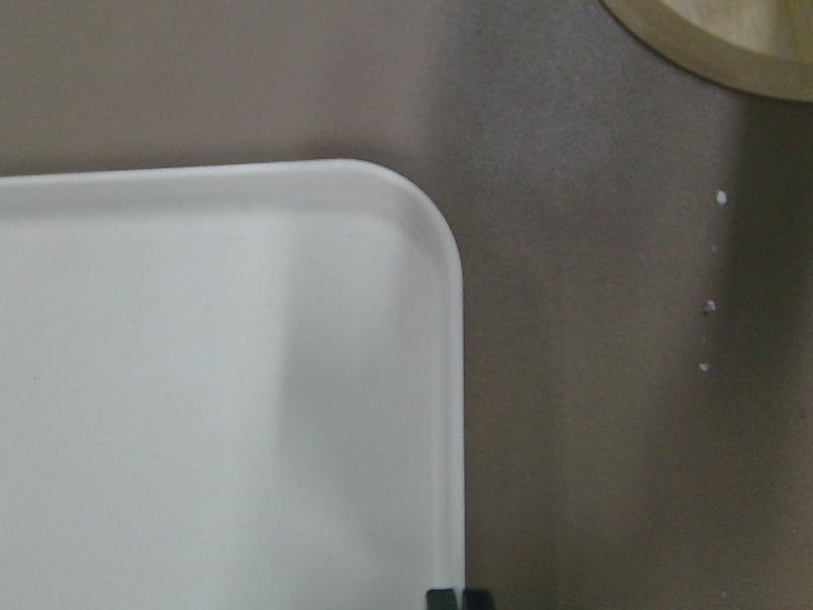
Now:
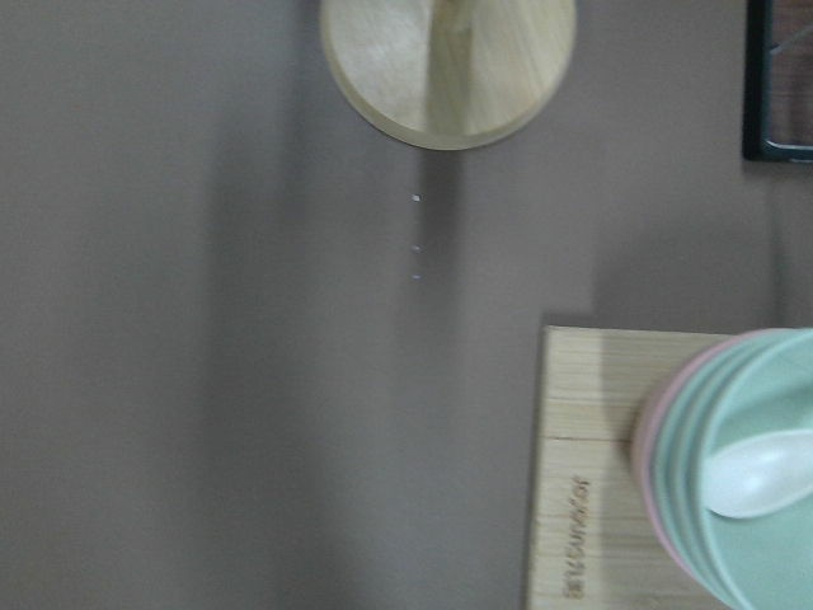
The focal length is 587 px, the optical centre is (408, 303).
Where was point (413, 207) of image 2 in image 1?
[712, 218]
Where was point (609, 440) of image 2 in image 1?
out of view
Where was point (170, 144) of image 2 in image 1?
[251, 61]
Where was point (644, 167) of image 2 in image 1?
out of view
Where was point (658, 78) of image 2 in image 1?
out of view
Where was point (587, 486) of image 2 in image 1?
out of view
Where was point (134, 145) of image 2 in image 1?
[190, 60]
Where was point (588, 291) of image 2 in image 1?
out of view
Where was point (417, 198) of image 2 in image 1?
[723, 200]
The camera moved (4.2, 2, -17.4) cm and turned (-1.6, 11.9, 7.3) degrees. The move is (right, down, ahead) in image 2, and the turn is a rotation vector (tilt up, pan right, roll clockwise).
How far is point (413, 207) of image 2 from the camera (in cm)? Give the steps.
Match in image 1: (712, 218)
Lens distortion: small
Corrected for the turn = (712, 218) rotated by (1.6, -11.9, -7.3) degrees = (559, 181)
Disparity in x = 559 - 413 = 146 px
Pixels from centre = 559 - 408 = 151 px
Depth = (focal length * move right - pixels from centre * move ahead) / disparity = (587 * 4.2 - 151 * (-17.4)) / 146 = (2465.4 - (-2627.4)) / 146 = 5092.8 / 146 = 34.9 cm
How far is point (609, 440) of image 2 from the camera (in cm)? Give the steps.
Match in image 1: out of view, so can't triangulate
Estimated depth: about 33.4 cm
